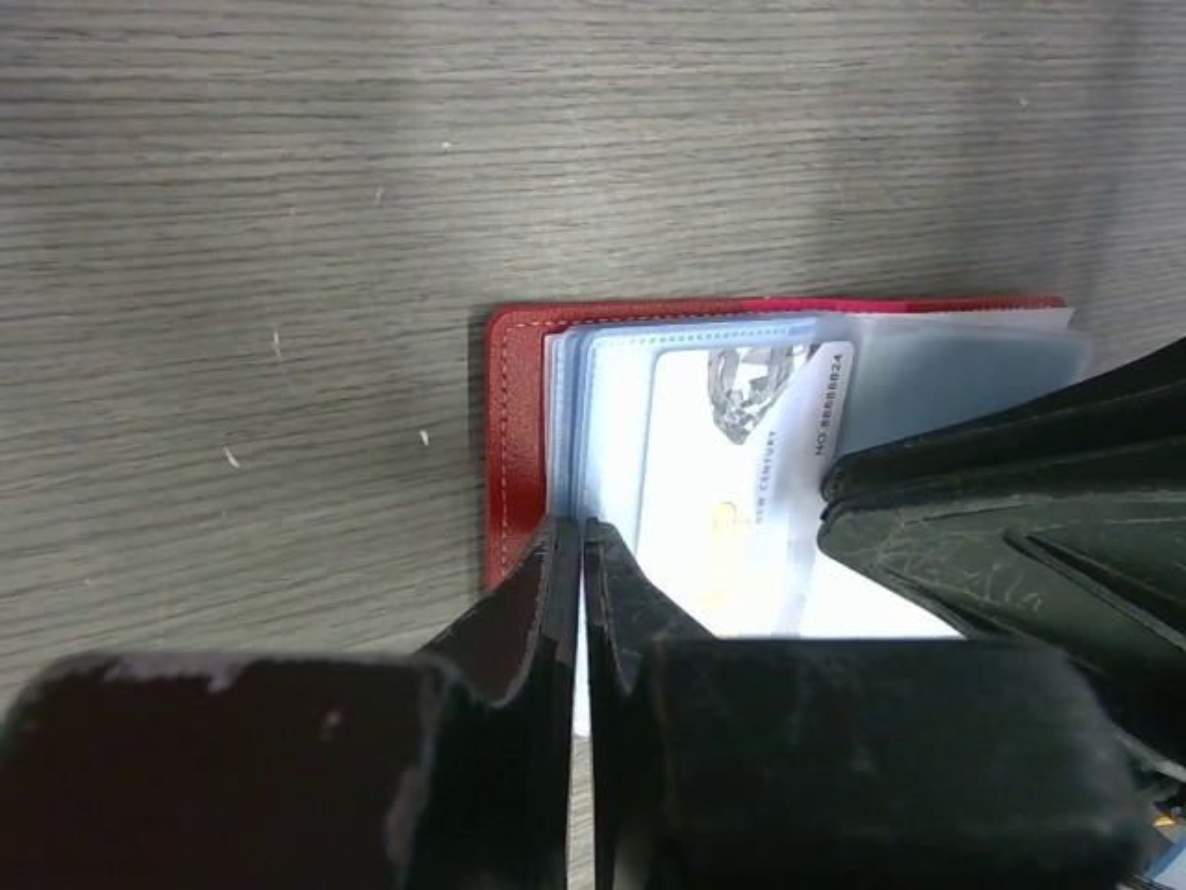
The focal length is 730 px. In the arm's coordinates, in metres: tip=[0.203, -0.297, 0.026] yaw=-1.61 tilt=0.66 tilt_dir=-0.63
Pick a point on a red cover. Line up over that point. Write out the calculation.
Red cover: pixel (516, 486)
Spot straight below the gripper: (555, 513)
Gap right in the image: about -0.010 m
Gap up in the image: about 0.010 m
Image right, in the arm's axes = (cos(yaw), sin(yaw)) = (cos(-1.61), sin(-1.61)) = (-0.039, -0.999)
Image up, in the arm's axes = (-sin(yaw), cos(yaw)) = (0.999, -0.039)
Move = gap right * image right + gap up * image up = -0.010 * (-0.039, -0.999) + 0.010 * (0.999, -0.039) = (0.010, 0.010) m
Goal = tip + move = (0.203, -0.297) + (0.010, 0.010) = (0.213, -0.287) m
Distance to move = sqrt(0.010^2 + 0.010^2) = 0.014 m
Lined up to begin with (within 0.02 m)? 0.014 < 0.02, so yes
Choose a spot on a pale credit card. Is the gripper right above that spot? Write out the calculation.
Pale credit card: pixel (744, 427)
Spot straight below the gripper: (555, 513)
Gap right in the image: about 0.040 m
Gap up in the image: about 0.019 m
Image right, in the arm's axes = (cos(yaw), sin(yaw)) = (cos(-1.61), sin(-1.61)) = (-0.039, -0.999)
Image up, in the arm's axes = (-sin(yaw), cos(yaw)) = (0.999, -0.039)
Move = gap right * image right + gap up * image up = 0.040 * (-0.039, -0.999) + 0.019 * (0.999, -0.039) = (0.017, -0.041) m
Goal = tip + move = (0.203, -0.297) + (0.017, -0.041) = (0.220, -0.338) m
Distance to move = sqrt(0.017^2 + (-0.041)^2) = 0.044 m
Lined up (within 0.02 m)? 0.044 >= 0.02, so no
